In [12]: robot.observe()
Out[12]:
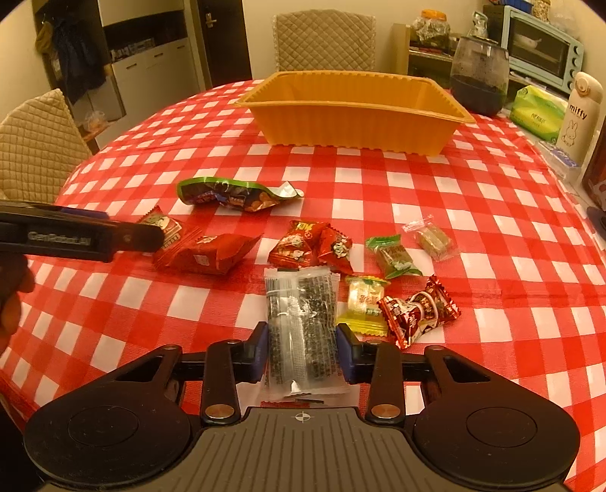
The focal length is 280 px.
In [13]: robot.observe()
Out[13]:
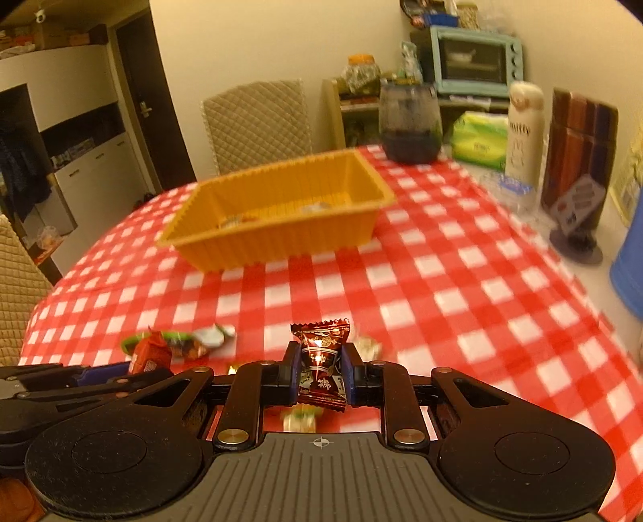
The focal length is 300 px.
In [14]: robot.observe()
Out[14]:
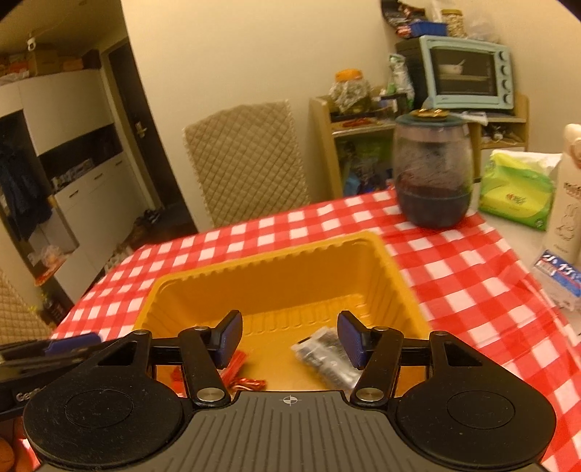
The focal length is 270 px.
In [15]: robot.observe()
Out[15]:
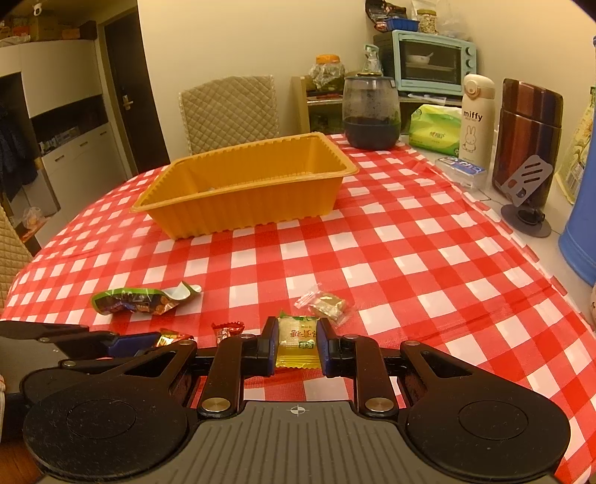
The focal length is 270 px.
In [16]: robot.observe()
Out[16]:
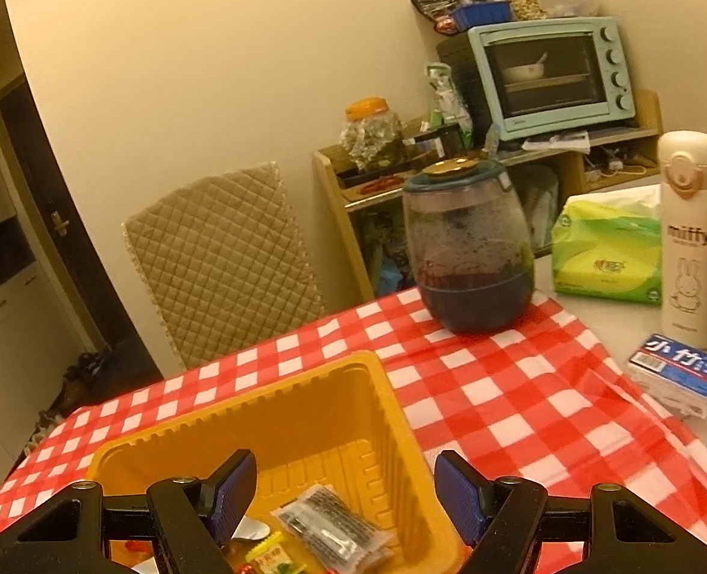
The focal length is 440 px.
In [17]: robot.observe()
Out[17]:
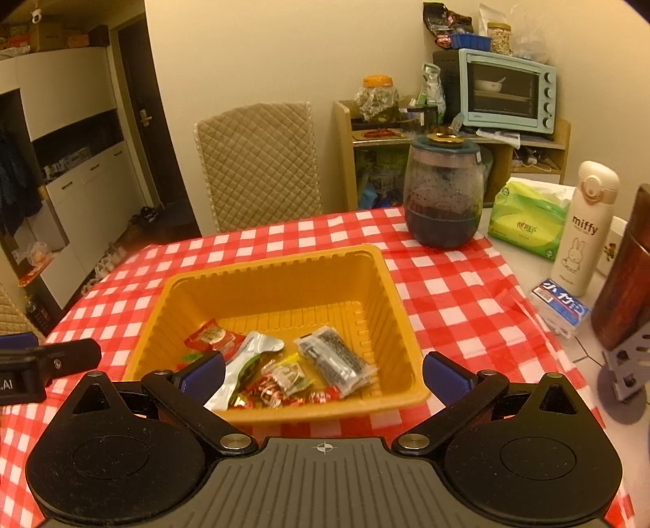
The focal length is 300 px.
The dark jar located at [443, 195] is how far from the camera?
~392 mm
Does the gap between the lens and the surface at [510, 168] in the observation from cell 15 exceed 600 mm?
no
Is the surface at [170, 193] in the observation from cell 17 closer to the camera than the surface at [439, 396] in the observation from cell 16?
no
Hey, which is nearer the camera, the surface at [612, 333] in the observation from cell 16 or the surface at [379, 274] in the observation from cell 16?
the surface at [612, 333] in the observation from cell 16
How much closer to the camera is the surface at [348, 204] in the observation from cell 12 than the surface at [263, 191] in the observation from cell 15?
49 mm
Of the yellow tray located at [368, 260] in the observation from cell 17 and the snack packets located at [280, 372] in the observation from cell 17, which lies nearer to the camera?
the snack packets
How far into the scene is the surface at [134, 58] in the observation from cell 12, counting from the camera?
~1624 mm
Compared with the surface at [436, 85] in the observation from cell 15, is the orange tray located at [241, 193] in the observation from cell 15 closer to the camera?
yes
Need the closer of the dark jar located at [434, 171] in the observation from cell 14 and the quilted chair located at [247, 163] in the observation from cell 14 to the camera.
the dark jar
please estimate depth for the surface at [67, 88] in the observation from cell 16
~1094 mm
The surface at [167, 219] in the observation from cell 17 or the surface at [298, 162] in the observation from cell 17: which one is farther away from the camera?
the surface at [167, 219] in the observation from cell 17
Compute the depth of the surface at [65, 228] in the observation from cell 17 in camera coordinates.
~1624 mm
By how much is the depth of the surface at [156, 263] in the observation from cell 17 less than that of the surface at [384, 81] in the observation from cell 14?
482 mm
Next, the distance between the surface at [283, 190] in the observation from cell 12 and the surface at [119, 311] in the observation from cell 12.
~171 mm
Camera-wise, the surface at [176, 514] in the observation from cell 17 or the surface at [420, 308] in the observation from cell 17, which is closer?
the surface at [176, 514] in the observation from cell 17
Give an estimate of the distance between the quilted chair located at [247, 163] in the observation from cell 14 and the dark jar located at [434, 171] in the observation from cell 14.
~821 mm
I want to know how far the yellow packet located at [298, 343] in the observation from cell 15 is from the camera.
~129 mm
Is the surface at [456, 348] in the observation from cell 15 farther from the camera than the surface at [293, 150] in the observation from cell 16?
no
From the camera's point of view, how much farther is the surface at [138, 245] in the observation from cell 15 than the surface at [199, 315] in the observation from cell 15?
~111 mm
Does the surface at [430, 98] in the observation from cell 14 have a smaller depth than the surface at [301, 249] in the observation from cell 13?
no
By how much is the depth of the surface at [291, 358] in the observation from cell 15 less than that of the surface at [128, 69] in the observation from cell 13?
1971 mm
